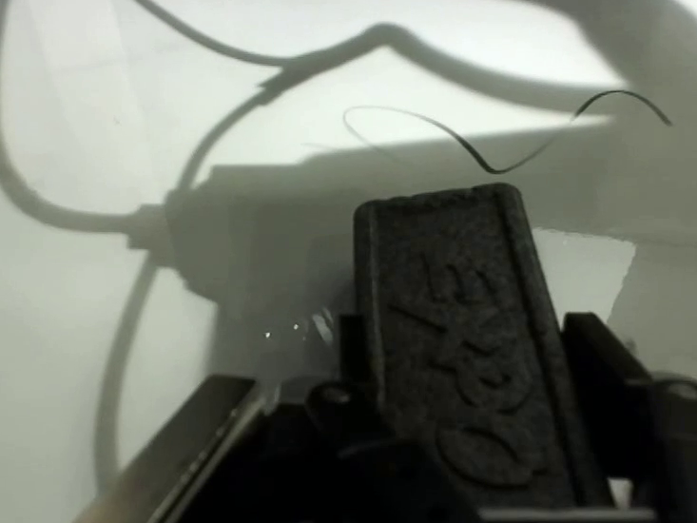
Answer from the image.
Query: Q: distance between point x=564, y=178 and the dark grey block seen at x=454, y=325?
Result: I'd say 5.9 in.
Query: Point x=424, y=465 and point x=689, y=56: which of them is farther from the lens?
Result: Point x=689, y=56 is the farther one.
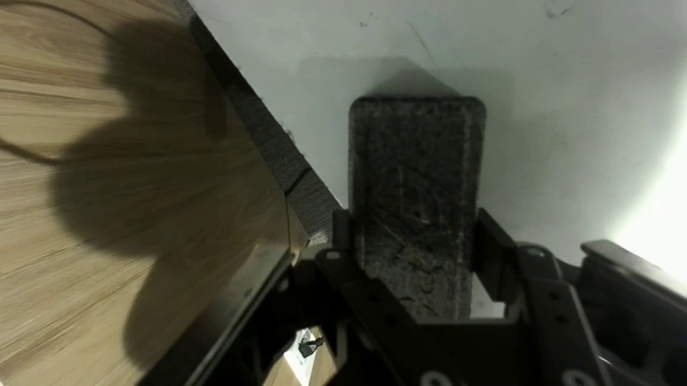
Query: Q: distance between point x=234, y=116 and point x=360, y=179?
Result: I'd say 34.1 in.
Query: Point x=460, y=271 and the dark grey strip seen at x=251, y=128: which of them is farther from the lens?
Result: The dark grey strip seen at x=251, y=128 is the farther one.
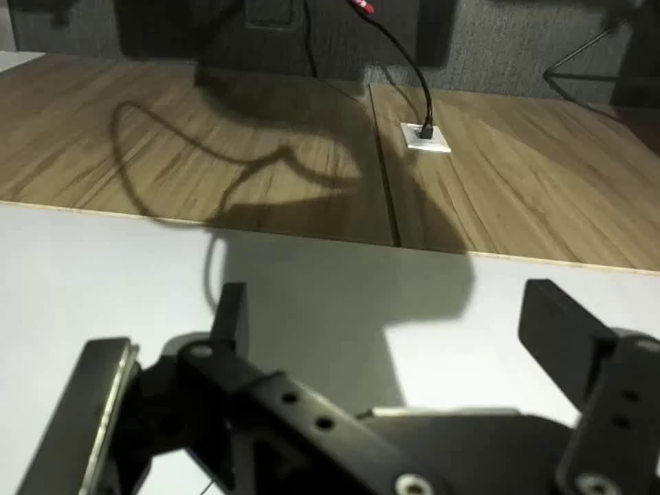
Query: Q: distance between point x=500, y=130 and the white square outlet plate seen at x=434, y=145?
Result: I'd say 8.8 in.
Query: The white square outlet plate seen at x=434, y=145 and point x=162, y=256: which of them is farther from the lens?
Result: The white square outlet plate seen at x=434, y=145 is the farther one.
